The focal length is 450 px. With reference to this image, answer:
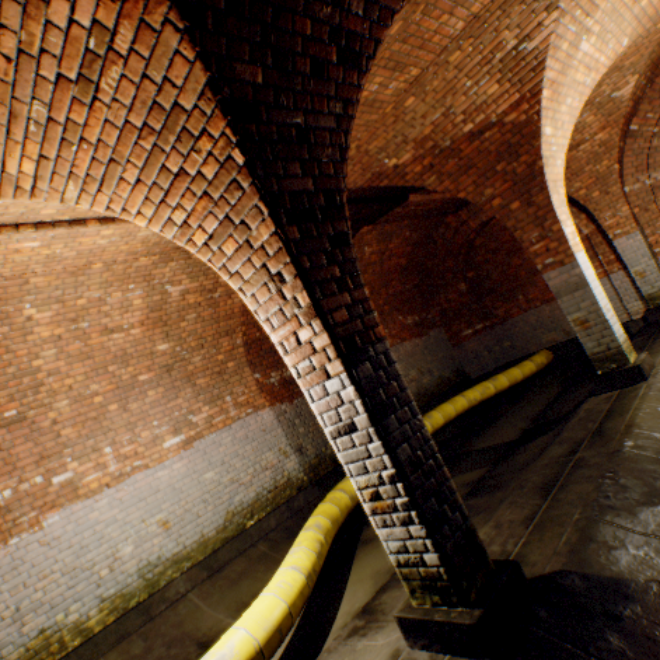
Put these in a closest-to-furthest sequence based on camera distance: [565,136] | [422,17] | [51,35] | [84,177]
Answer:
[51,35] < [84,177] < [422,17] < [565,136]

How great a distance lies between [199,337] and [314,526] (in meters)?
3.66

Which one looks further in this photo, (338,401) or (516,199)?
(516,199)

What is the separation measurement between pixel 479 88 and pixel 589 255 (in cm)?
657

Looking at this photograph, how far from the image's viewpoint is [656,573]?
2865mm

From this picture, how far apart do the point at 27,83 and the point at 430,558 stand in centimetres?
353

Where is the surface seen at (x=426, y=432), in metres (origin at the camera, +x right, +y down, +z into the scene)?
(0.63, 0.68, 2.94)

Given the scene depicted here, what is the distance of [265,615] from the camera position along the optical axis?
3.72 meters

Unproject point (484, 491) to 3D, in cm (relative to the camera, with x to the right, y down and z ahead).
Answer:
(196, 209, 572)

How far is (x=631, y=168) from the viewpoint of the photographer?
9733 mm

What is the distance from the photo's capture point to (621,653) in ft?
7.72

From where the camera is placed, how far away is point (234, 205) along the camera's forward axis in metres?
2.72

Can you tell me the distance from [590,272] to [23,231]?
22.6ft

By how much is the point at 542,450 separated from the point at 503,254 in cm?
776

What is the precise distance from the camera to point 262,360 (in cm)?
847

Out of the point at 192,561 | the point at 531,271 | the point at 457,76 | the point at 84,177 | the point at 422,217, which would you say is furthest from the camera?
the point at 531,271

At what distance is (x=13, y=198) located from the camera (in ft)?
10.3

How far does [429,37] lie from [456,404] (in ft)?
23.8

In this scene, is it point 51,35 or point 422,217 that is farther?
point 422,217

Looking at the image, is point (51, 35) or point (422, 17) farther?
point (422, 17)

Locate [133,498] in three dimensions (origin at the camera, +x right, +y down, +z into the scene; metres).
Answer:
(-2.84, 2.44, 6.10)

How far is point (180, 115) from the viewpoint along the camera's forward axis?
8.16 ft

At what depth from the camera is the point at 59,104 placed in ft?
8.38
